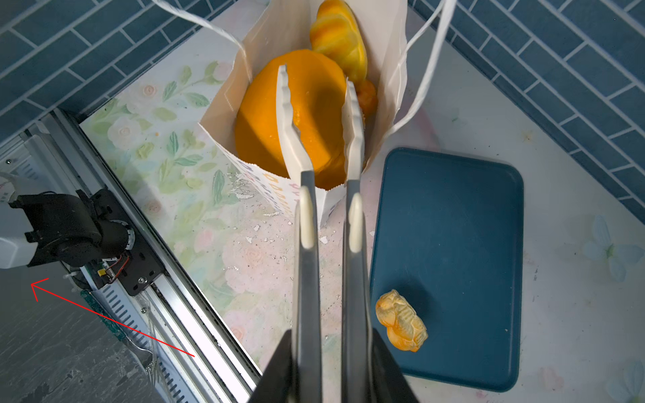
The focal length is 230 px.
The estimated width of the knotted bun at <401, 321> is 53 mm.
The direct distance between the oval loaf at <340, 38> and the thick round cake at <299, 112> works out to 112 mm.
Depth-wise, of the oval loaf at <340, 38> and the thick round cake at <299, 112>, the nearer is the thick round cake.
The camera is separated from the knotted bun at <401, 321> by 332 mm.
